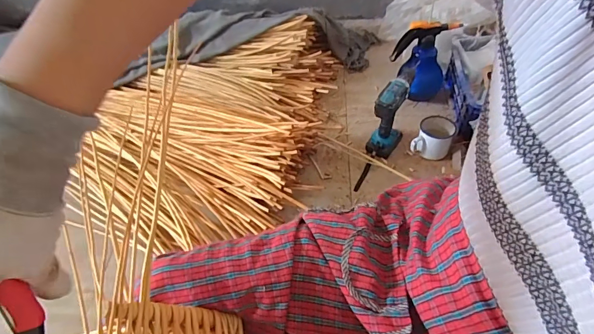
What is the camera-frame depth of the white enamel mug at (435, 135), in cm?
107.9
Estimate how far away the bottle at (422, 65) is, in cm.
117.8
